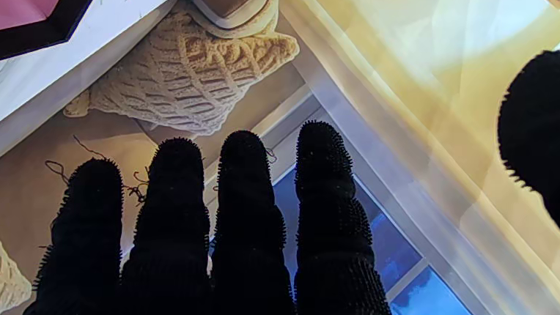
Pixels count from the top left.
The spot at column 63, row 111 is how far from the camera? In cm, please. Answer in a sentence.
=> The z-distance from the camera to the spot at column 63, row 111 is 51.3 cm.
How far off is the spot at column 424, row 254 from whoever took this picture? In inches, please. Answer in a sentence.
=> The spot at column 424, row 254 appears at a camera distance of 22.7 in.
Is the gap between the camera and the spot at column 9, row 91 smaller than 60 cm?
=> Yes
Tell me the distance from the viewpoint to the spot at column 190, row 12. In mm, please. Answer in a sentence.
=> From the viewpoint of this photo, the spot at column 190, row 12 is 543 mm away.
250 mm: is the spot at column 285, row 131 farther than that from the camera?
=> Yes
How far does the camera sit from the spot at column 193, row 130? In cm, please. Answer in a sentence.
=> Relative to the camera, the spot at column 193, row 130 sits at a depth of 53.8 cm.
